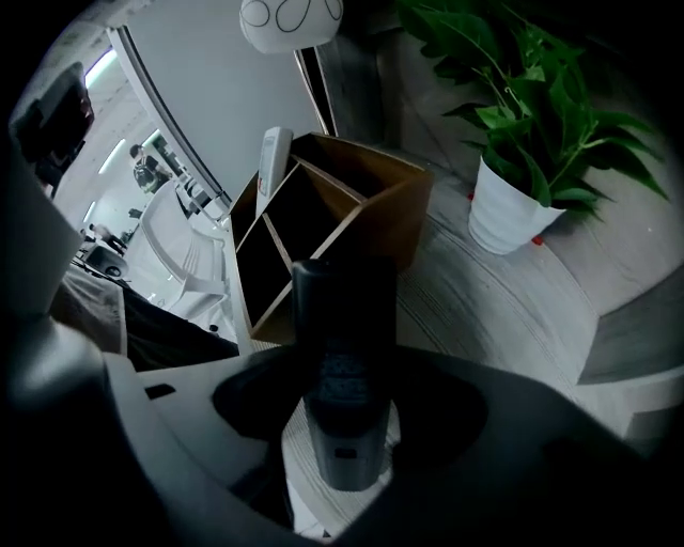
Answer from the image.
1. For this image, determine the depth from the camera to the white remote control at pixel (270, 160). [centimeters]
13.2 centimeters
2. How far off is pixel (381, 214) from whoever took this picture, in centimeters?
8.7 centimeters
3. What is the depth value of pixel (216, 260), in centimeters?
83.9 centimeters
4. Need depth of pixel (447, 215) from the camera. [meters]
0.214 meters
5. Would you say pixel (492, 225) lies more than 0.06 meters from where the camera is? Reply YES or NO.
YES
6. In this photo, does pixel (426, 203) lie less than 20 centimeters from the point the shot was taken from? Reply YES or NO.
YES
